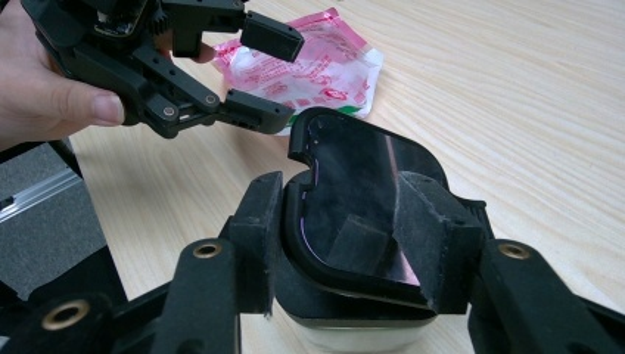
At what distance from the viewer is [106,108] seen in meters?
0.162

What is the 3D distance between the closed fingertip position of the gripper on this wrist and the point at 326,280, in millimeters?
29

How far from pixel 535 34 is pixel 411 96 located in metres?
0.170

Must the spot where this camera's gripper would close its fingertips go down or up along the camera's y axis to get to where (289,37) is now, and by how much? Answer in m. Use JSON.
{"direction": "up", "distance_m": 0.100}

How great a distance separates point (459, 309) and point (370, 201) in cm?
5.8

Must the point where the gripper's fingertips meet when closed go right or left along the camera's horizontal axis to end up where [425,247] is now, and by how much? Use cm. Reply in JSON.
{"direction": "right", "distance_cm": 2.0}

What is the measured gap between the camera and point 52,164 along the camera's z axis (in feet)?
4.103

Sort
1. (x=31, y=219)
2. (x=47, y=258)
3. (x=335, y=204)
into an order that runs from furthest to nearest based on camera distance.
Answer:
(x=31, y=219) → (x=47, y=258) → (x=335, y=204)

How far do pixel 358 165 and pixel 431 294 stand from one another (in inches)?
2.81

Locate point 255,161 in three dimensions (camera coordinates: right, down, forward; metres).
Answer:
(-0.050, -0.013, 0.284)

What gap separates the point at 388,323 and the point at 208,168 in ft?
0.693

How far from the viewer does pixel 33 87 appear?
0.166 m

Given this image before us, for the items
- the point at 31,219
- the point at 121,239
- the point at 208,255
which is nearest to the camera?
the point at 208,255

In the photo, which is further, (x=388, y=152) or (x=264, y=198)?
(x=388, y=152)

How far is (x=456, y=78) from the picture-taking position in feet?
1.042

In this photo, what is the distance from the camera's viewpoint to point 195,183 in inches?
10.89

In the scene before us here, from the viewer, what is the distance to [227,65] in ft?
1.172

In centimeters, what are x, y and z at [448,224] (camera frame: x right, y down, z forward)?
(3.0, 1.1, 7.1)

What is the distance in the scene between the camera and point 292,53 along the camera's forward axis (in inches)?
8.84

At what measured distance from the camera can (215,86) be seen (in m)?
0.357

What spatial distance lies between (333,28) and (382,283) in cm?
32.7

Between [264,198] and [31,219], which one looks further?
[31,219]

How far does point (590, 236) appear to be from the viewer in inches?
8.26

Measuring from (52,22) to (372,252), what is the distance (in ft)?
0.583

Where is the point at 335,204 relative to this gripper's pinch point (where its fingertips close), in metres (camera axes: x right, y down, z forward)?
(0.000, 0.003, 0.003)

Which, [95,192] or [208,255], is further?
[95,192]

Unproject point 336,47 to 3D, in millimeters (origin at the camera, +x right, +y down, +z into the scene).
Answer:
(25, -127, 316)
